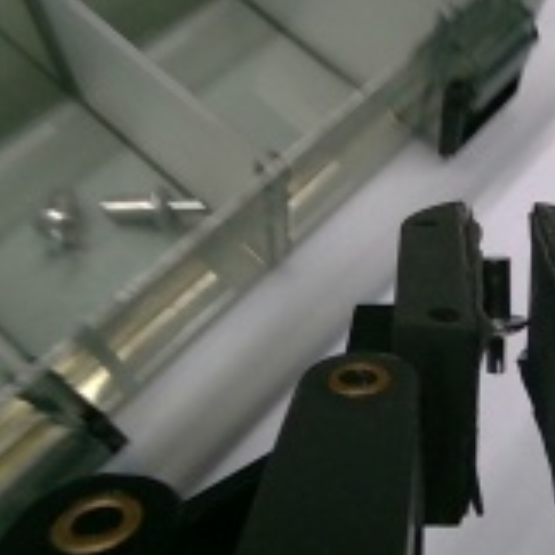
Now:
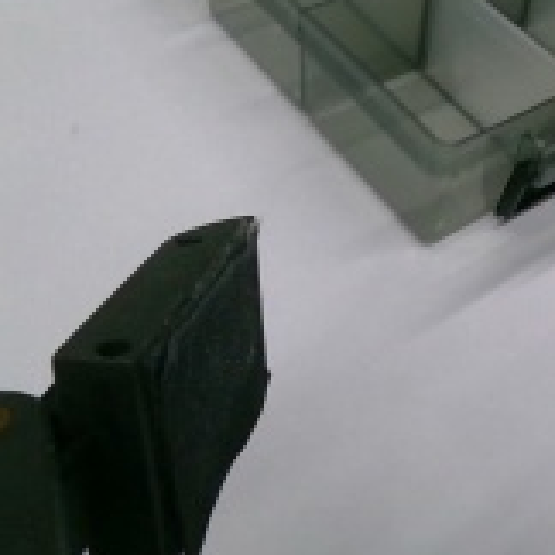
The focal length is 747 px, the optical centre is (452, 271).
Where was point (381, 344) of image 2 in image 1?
out of view
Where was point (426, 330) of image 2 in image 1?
out of view
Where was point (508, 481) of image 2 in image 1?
out of view
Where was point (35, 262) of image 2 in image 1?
out of view
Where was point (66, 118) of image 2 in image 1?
out of view
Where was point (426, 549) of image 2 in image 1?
out of view
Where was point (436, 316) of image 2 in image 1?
out of view
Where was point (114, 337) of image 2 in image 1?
on the gripper
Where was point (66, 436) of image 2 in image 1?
on the gripper
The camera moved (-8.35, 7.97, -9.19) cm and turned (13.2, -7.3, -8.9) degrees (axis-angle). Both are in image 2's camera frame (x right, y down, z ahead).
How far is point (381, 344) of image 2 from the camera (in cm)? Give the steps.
Match in image 1: out of view, so can't triangulate
Depth ~ 19.2 cm
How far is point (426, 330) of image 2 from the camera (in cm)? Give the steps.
Match in image 1: out of view, so can't triangulate
Depth ~ 19.6 cm
